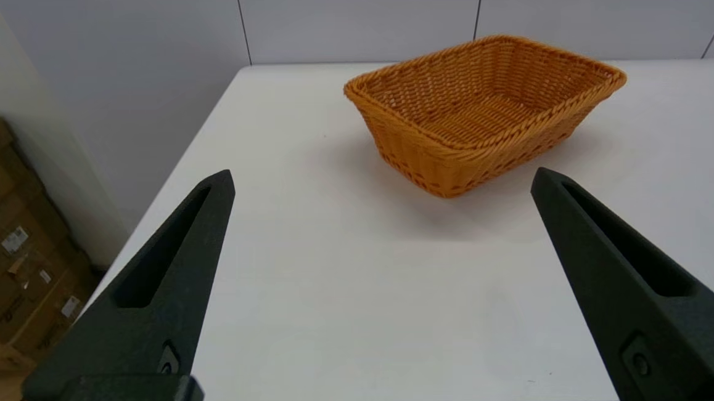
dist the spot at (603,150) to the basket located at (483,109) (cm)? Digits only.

16.2

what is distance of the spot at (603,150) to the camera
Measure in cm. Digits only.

48.5

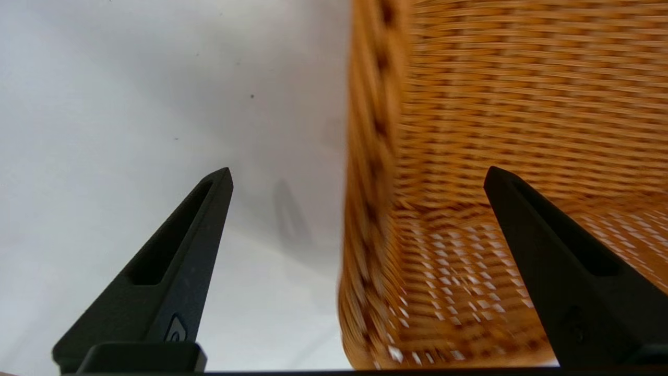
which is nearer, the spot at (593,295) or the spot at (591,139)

spot at (593,295)

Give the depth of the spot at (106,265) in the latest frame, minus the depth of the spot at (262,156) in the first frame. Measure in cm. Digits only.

-30.6

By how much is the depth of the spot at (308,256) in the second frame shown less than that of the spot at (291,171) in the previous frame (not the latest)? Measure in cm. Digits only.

25.7

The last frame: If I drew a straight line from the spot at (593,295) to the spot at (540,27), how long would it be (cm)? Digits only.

14.4

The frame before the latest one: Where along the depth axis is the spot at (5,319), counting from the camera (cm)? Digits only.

88.4

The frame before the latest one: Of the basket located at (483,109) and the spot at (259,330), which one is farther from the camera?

basket located at (483,109)

